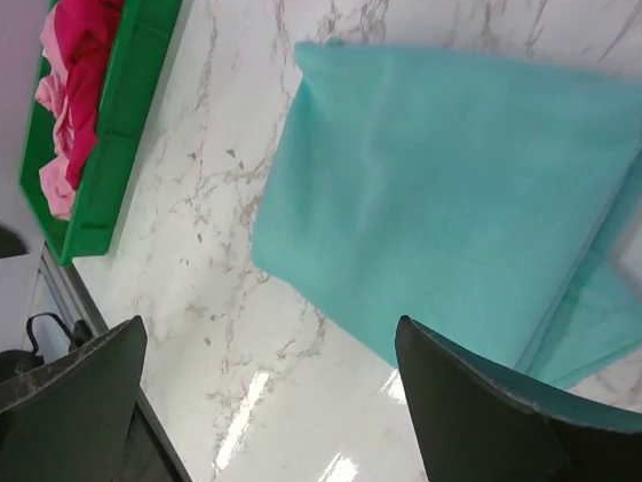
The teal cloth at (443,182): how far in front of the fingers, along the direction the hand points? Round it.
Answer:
around 4 inches
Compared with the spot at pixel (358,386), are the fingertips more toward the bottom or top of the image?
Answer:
top
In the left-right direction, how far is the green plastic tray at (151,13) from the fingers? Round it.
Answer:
5 inches to the left
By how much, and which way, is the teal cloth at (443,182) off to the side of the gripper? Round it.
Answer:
4 inches to the right
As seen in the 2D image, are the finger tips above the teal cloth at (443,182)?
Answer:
no
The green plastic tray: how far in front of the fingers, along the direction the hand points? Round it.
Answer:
around 17 inches
